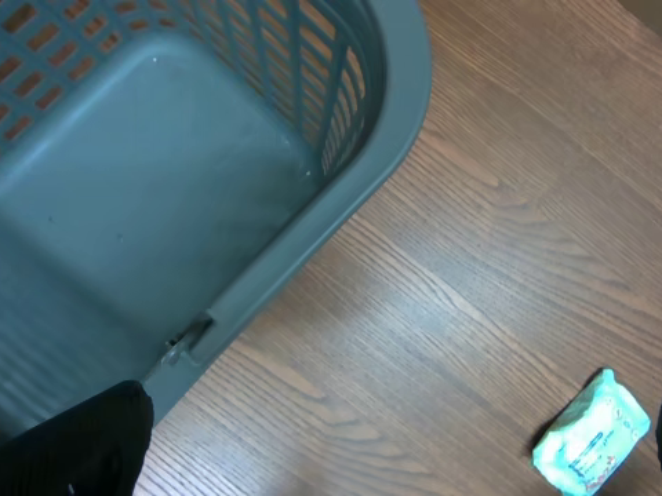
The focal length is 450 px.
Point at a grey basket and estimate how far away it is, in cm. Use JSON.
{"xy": [181, 130], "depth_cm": 43.9}
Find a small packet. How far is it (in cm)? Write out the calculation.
Position in the image: (590, 438)
Edges: (563, 411), (621, 461)
Size in the image = sqrt((621 - 563)^2 + (461 - 411)^2) = 77 px
Physical size: about 7.4 cm
Distance from the camera = focal length * physical size / size in the image = 450 * 7.4 / 77 = 43.2 cm
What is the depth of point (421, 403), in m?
0.457
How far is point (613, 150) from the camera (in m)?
0.495
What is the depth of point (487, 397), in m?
0.465
